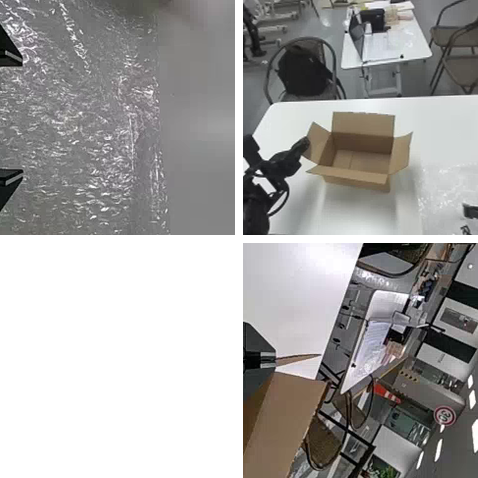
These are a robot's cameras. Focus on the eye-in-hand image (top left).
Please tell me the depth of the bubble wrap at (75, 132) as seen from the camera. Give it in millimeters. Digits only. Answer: 201
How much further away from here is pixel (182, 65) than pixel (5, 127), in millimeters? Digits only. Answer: 131
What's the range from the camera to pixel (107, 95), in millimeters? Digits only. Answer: 226
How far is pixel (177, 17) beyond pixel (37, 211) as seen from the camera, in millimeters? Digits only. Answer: 147
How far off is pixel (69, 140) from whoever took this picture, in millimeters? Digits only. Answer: 197
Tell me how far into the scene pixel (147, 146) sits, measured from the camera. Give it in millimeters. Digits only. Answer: 241
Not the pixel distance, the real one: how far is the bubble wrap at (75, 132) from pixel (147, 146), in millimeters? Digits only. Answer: 85
